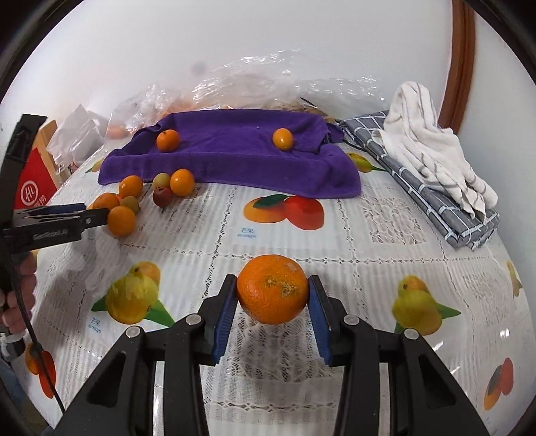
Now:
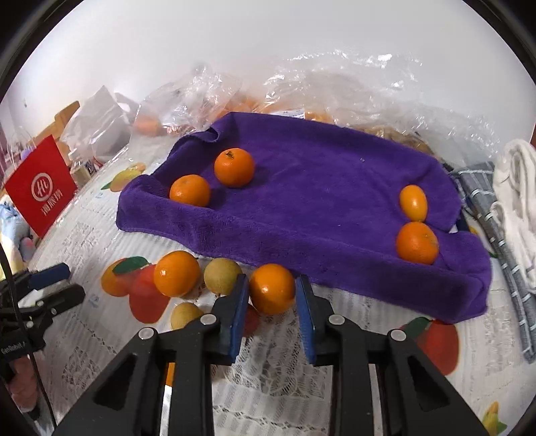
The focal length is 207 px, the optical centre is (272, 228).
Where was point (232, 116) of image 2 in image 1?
[172, 116]
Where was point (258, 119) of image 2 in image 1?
[188, 115]
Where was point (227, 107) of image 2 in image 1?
[169, 110]
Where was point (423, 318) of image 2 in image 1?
[283, 194]
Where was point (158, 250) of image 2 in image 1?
hidden
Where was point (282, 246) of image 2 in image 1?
[182, 160]
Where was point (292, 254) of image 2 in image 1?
[188, 164]
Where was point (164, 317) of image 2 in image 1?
hidden
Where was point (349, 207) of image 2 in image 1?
[236, 149]
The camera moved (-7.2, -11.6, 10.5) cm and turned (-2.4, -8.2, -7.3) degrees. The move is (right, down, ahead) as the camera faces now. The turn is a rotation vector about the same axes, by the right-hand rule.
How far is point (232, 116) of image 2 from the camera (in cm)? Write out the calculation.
Same point in image 1: (172, 116)
Lens distortion: too large to triangulate
Depth ≈ 27.4 cm
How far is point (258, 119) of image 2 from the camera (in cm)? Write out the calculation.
Same point in image 1: (188, 115)
Lens distortion: too large to triangulate
Depth ≈ 27.2 cm
